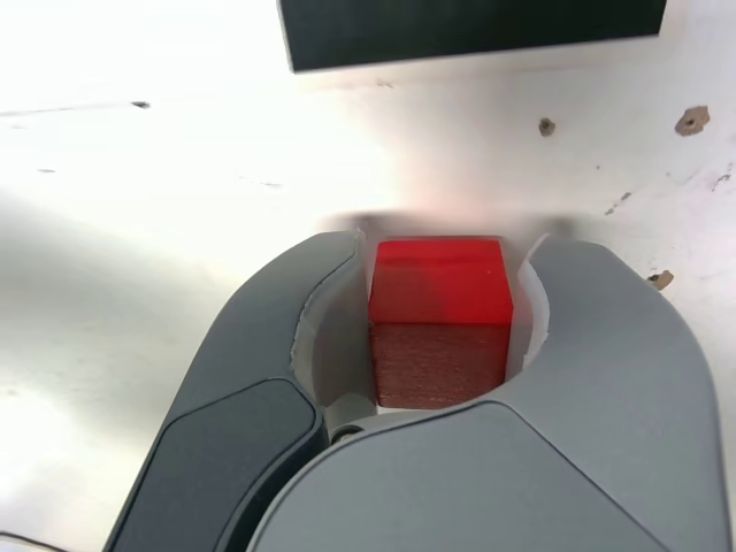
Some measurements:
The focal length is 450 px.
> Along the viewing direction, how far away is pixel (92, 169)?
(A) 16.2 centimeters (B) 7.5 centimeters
(A) 16.2 centimeters
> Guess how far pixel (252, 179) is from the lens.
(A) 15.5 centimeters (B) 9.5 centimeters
(A) 15.5 centimeters
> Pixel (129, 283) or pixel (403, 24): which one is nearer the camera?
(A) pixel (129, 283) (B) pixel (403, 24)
(B) pixel (403, 24)
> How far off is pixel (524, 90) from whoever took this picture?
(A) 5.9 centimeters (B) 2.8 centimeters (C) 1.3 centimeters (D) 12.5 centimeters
(D) 12.5 centimeters
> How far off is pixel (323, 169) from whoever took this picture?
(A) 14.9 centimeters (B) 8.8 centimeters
(A) 14.9 centimeters
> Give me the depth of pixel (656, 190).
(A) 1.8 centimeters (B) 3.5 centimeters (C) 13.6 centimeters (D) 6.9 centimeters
(C) 13.6 centimeters
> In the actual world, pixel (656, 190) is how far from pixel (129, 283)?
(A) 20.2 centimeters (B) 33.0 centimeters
(A) 20.2 centimeters
